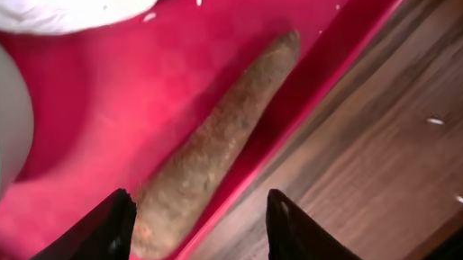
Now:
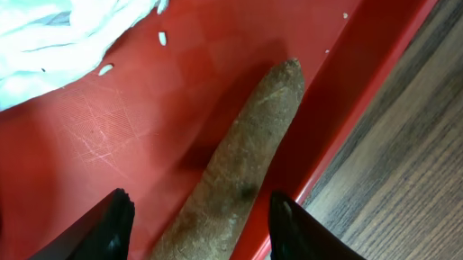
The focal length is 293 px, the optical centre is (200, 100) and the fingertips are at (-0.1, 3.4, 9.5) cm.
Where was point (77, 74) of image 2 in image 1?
[130, 14]
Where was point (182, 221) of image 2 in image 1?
[191, 142]
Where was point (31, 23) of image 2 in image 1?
out of view
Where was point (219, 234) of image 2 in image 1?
[219, 153]
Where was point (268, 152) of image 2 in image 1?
[267, 95]
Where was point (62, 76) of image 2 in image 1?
[118, 13]
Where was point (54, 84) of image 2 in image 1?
[110, 19]
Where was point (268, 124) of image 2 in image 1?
[270, 74]
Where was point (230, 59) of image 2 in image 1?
[246, 25]
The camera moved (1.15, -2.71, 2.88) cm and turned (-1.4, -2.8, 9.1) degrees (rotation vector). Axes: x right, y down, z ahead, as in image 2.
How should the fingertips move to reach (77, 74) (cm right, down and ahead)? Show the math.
Same point in image 1: (130, 14)
Lens distortion: small
Without the rotation = (130, 14) rotated by (1.4, 2.8, -9.1) degrees = (131, 18)
Parallax in y = 18 - 74 = -56 px
Pixels from centre = 18 - 100 = -82 px
Depth = (focal length · move down - pixels from centre · move ahead) / parallax = (293 · (-2.71) - (-82) · 2.88) / (-56) = (-794.03 - (-236.16)) / (-56) = -557.87 / (-56) = 10.0 cm
Right of the camera = (x - centre x) · depth / focal length = (77 - 200) · 10.0 / 293 = -4.2 cm
Down from the camera = (y - centre y) · depth / focal length = (74 - 100) · 10.0 / 293 = -0.9 cm
Offset = (right, down, depth) - fingertips = (-4.2, -0.9, 10.0) - (-0.1, 3.4, 9.5) = (-4.1, -4.3, 0.5) cm
Between the fingers? no
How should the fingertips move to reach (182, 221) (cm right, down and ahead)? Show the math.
Same point in image 1: (191, 142)
Lens distortion: small
Without the rotation = (191, 142) rotated by (1.4, 2.8, -9.1) degrees = (211, 135)
Parallax in y = 135 - 221 = -86 px
Pixels from centre = 135 - 100 = 35 px
Depth = (focal length · move down - pixels from centre · move ahead) / parallax = (293 · (-2.71) - 35 · 2.88) / (-86) = (-794.03 - 100.8) / (-86) = -894.83 / (-86) = 10.4 cm
Right of the camera = (x - centre x) · depth / focal length = (182 - 200) · 10.4 / 293 = -0.6 cm
Down from the camera = (y - centre y) · depth / focal length = (221 - 100) · 10.4 / 293 = 4.3 cm
Offset = (right, down, depth) - fingertips = (-0.6, 4.3, 10.4) - (-0.1, 3.4, 9.5) = (-0.5, 0.9, 0.9) cm
Between the fingers? maybe
